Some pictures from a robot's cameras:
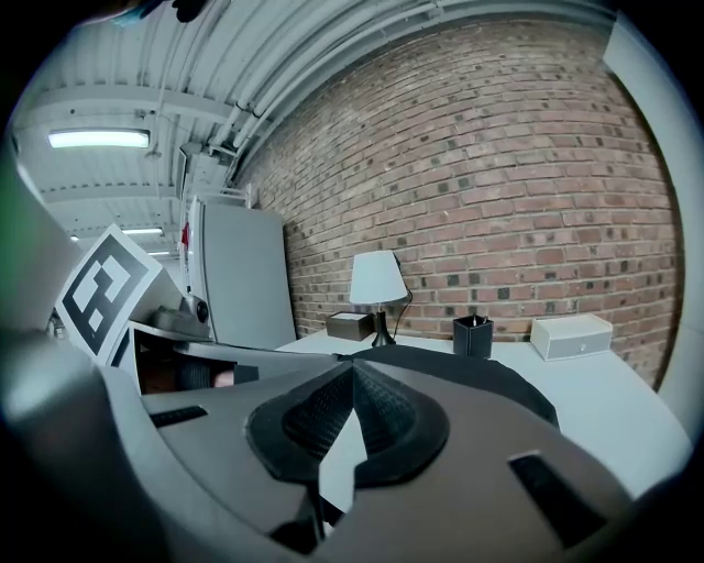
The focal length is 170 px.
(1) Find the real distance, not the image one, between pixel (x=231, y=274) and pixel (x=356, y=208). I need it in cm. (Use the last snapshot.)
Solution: 75.7 cm
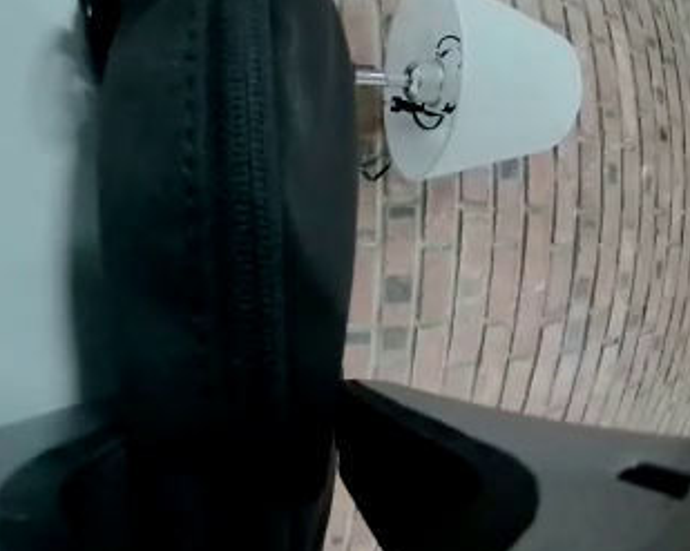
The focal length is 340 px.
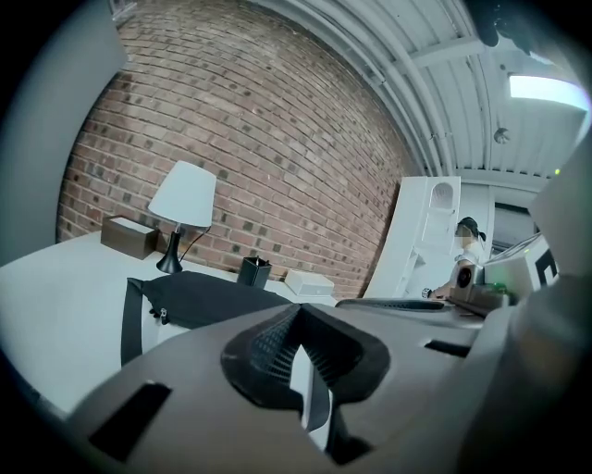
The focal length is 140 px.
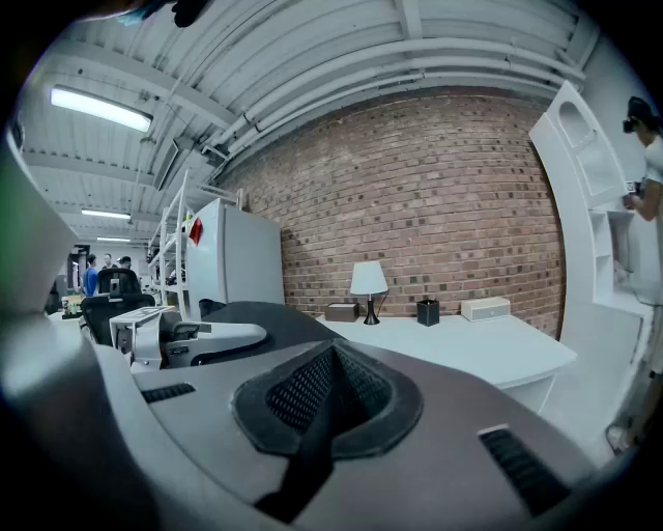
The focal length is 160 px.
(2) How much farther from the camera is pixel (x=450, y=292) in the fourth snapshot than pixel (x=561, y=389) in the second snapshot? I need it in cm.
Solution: 18.4 cm
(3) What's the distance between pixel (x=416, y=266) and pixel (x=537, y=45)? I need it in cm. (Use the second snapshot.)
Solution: 32.1 cm
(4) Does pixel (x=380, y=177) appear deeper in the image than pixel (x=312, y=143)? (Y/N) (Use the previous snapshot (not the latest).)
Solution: Y
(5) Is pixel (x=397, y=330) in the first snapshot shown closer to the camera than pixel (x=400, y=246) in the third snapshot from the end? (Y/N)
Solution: N
